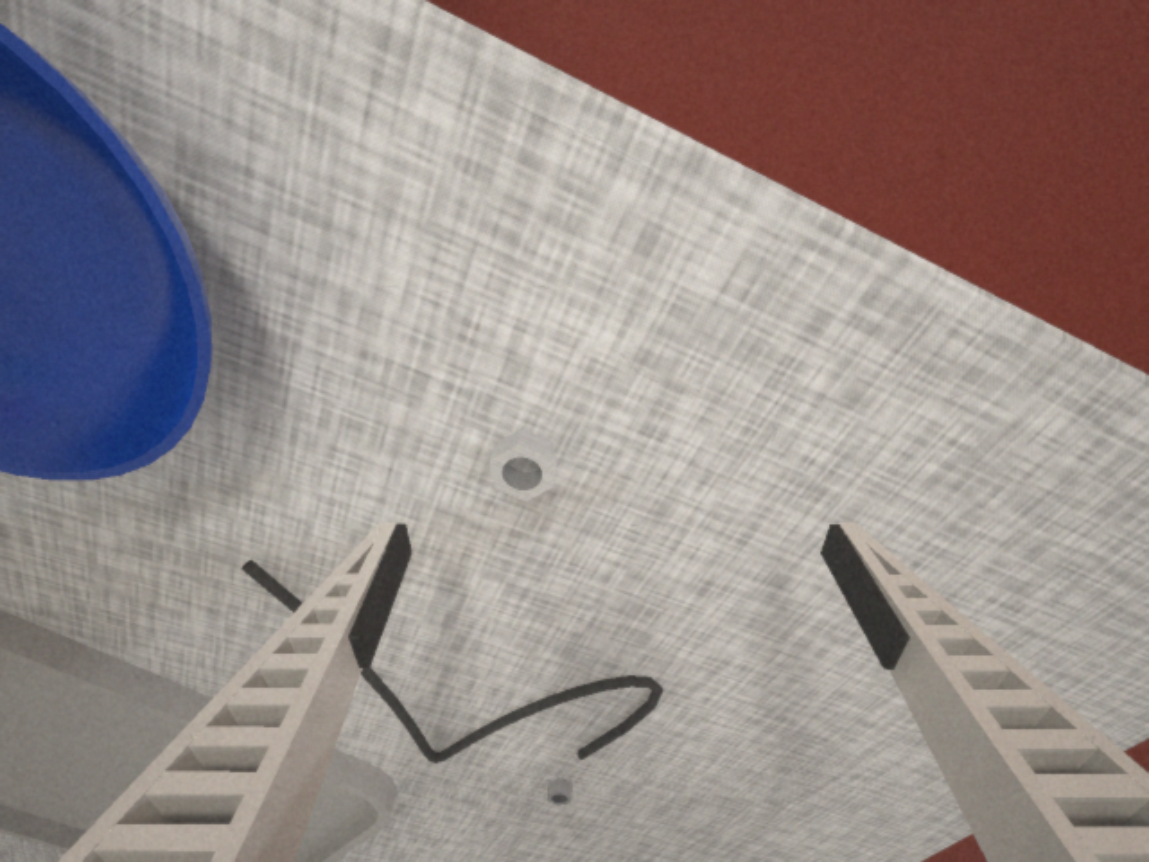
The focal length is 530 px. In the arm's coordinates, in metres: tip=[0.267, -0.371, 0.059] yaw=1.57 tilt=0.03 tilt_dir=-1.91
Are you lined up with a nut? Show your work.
Nut: pixel (517, 478)
Going straight down, the gripper lands at: (611, 438)
Offset right in the picture ≈ -0.031 m
Offset up in the picture ≈ -0.014 m
Picture right, in the arm's axes = (cos(yaw), sin(yaw)) = (cos(1.57), sin(1.57)) = (0.001, 1.000)
Picture up, in the arm's axes = (-sin(yaw), cos(yaw)) = (-1.000, 0.001)
Move = offset right · picture right + offset up · picture up = -0.031 · (0.001, 1.000) + (-0.014) · (-1.000, 0.001) = (0.014, -0.031) m
Target = tip + move = (0.267, -0.371) + (0.014, -0.031) = (0.281, -0.402) m
Length of the move = √(0.014² + (-0.031)²) = 0.034 m
Lined up (within 0.02 m)? 0.034 ≥ 0.02, so no
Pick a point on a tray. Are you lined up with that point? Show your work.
Tray: pixel (112, 742)
Going straight down, the gripper lands at: (611, 438)
Offset right in the picture ≈ -0.254 m
Offset up in the picture ≈ -0.188 m
Picture right, in the arm's axes = (cos(yaw), sin(yaw)) = (cos(1.57), sin(1.57)) = (0.001, 1.000)
Picture up, in the arm's axes = (-sin(yaw), cos(yaw)) = (-1.000, 0.001)
Move = offset right · picture right + offset up · picture up = -0.254 · (0.001, 1.000) + (-0.188) · (-1.000, 0.001) = (0.188, -0.254) m
Target = tip + move = (0.267, -0.371) + (0.188, -0.254) = (0.455, -0.625) m
Length of the move = √(0.188² + (-0.254)²) = 0.316 m
Lined up (within 0.02 m)? 0.316 ≥ 0.02, so no
